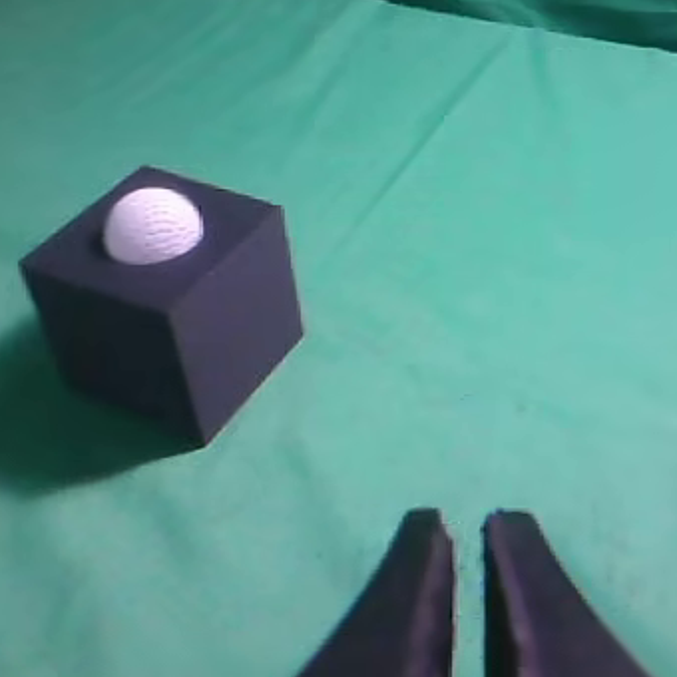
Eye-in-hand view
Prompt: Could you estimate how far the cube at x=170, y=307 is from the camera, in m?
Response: about 0.394 m

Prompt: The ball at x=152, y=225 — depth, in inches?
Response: about 16.4 in

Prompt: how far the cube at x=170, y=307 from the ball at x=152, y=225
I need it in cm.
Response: about 4.4 cm

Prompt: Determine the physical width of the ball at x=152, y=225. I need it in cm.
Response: about 4.0 cm

